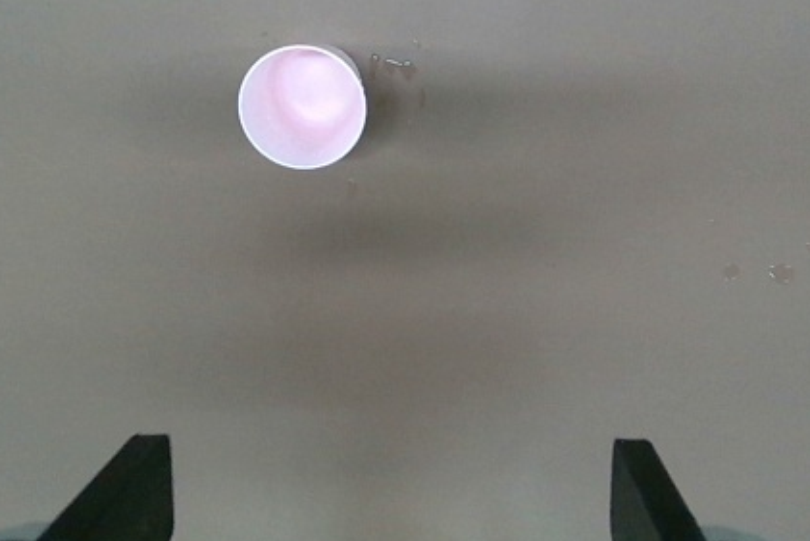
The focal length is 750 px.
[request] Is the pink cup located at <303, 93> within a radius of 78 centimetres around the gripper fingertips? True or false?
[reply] True
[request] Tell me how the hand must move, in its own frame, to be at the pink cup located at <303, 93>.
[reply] Left 8.7 centimetres, then up 8.7 centimetres, then forward 36.3 centimetres
